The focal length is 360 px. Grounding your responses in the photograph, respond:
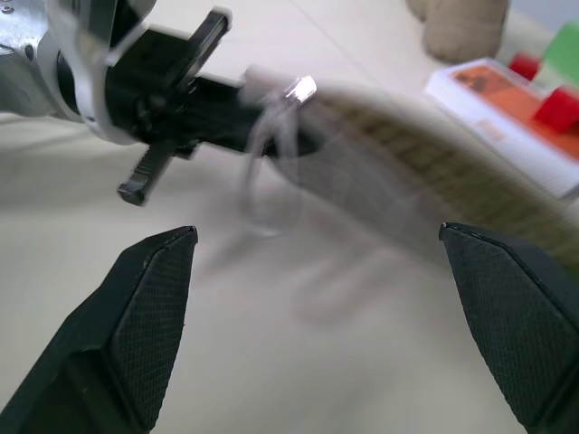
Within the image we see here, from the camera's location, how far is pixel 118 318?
6.0 cm

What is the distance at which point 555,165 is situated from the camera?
1.070ft

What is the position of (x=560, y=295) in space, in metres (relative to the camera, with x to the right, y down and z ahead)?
(0.049, 0.014, 0.063)

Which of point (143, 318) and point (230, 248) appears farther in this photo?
point (230, 248)

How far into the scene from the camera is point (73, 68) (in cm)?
15.9

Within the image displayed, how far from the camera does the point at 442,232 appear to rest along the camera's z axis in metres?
0.102

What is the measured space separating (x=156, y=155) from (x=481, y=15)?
1.433ft

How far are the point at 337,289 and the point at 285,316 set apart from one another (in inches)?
1.58

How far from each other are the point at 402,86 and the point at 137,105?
0.348 metres

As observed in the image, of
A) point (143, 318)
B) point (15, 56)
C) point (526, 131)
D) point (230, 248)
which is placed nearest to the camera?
point (143, 318)

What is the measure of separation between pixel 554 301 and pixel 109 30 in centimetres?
18.6

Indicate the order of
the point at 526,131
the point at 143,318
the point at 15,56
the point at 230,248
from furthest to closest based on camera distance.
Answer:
the point at 526,131 > the point at 230,248 > the point at 15,56 > the point at 143,318

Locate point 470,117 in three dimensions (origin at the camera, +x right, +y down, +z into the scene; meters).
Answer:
(0.196, -0.104, 0.373)

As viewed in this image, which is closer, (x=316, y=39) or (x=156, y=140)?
(x=156, y=140)

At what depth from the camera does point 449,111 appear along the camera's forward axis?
1.281 feet

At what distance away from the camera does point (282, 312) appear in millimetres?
215

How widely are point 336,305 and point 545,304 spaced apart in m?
0.167

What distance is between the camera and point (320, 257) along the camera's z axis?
243mm

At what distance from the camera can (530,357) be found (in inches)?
2.59

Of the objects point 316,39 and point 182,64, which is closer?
point 182,64

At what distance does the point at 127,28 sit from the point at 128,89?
0.037m

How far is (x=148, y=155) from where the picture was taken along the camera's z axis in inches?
7.09

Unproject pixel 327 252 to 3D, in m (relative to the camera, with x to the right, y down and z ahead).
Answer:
(0.030, 0.025, 0.245)
